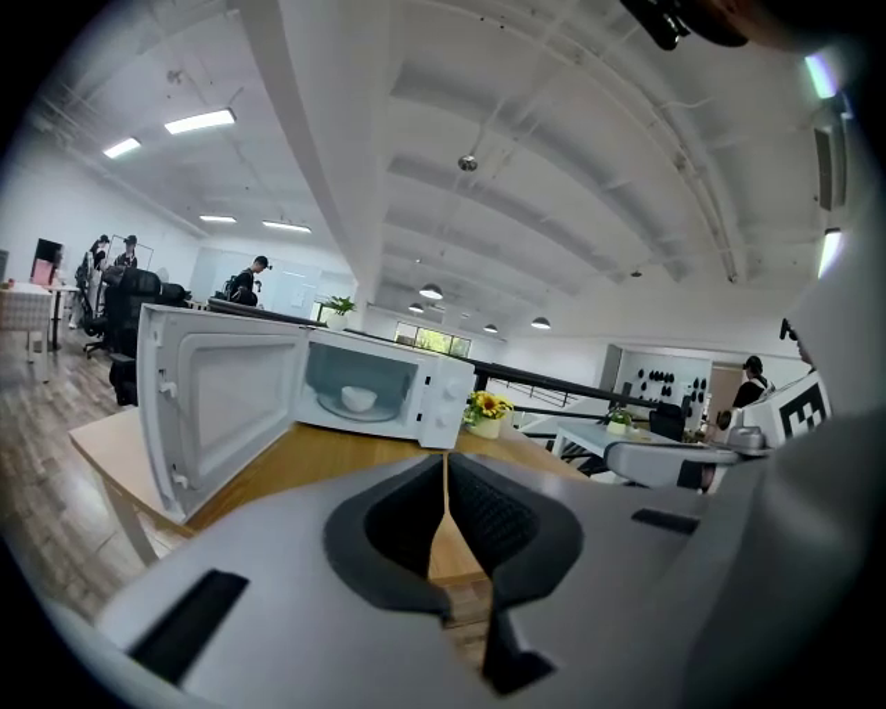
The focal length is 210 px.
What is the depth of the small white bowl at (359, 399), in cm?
57.0
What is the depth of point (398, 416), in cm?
60.3
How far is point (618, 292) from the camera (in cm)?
437.6
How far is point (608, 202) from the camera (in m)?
2.103
